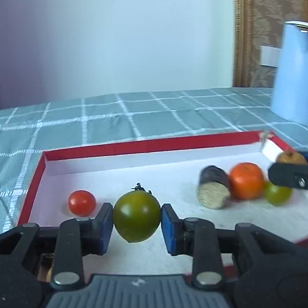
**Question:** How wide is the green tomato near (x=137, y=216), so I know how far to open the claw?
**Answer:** 3.2 cm

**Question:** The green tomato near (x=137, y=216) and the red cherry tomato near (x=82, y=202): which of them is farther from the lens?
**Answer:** the red cherry tomato

